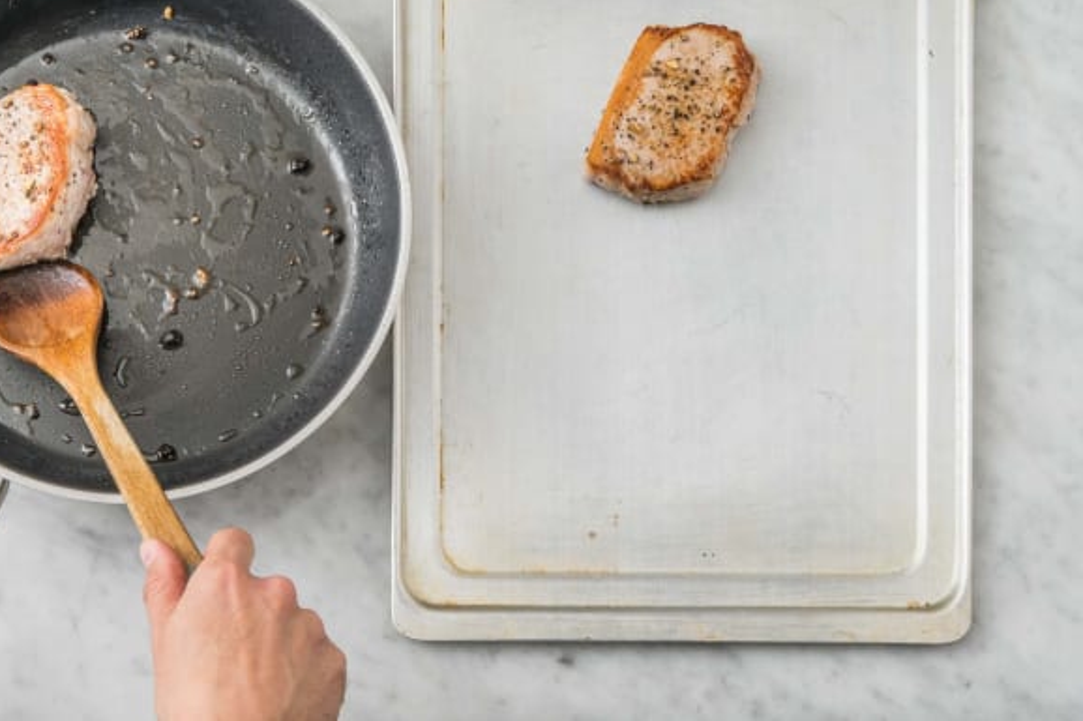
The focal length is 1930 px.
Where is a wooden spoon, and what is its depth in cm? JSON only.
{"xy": [70, 356], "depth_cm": 97.9}
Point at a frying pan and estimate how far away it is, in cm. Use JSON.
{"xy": [162, 231], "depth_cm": 101.9}
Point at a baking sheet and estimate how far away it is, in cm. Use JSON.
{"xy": [712, 308], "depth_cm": 103.3}
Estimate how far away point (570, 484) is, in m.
1.03
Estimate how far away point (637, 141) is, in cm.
101.0
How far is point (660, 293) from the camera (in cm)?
103.2
